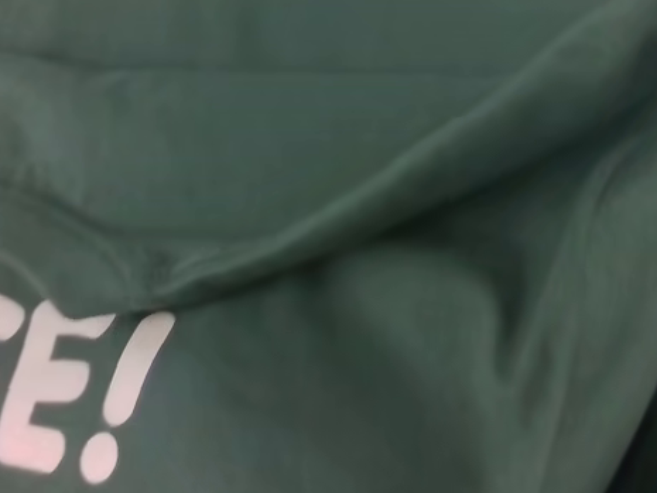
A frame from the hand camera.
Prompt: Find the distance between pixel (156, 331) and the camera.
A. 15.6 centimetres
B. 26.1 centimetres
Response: B.

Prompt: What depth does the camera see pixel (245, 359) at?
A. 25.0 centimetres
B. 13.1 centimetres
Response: A.

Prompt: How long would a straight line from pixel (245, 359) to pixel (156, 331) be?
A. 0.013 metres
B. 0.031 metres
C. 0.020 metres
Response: B.

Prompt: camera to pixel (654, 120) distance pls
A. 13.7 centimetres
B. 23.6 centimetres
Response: B.

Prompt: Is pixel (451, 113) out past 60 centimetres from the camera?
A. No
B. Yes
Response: A.

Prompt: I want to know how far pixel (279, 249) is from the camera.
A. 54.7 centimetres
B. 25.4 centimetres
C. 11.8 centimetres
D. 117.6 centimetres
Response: B.

